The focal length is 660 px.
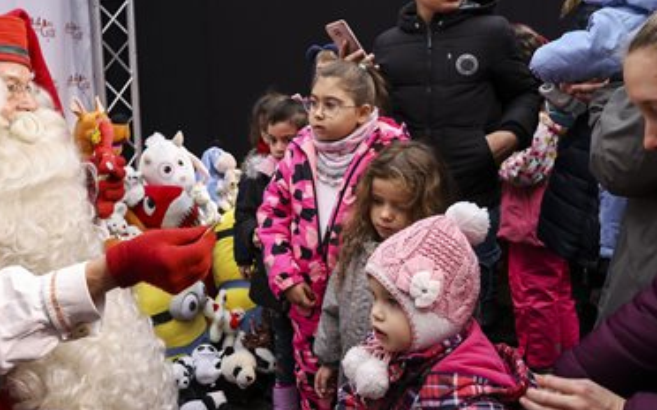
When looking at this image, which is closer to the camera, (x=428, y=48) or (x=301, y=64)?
(x=428, y=48)

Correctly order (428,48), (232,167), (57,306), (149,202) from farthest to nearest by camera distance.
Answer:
(232,167) → (149,202) → (428,48) → (57,306)

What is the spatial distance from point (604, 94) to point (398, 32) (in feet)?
4.22

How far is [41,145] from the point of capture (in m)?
1.77

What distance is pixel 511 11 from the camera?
218 inches

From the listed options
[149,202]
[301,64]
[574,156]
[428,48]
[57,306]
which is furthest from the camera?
[301,64]

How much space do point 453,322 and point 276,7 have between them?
457 cm

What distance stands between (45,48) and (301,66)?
2.23m

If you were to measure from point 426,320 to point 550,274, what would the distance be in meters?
1.74

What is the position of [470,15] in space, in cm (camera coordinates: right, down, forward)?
(61, -83, 292)

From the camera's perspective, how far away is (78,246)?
5.92ft

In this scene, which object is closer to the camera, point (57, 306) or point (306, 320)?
point (57, 306)

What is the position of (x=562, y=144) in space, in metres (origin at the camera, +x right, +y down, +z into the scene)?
(0.84, -0.22, 2.50)

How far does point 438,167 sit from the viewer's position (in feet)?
7.38

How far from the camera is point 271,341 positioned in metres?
3.35

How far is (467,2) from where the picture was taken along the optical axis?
9.80 feet

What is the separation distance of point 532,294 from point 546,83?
123 centimetres

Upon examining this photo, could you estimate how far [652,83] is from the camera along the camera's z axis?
1207mm

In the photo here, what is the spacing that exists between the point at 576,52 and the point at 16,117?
5.05 ft

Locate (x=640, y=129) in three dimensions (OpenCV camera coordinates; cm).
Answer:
(69, -17, 155)

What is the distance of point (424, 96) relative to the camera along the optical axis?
292 cm

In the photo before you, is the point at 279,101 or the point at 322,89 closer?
the point at 322,89

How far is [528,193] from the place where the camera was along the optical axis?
3192 mm
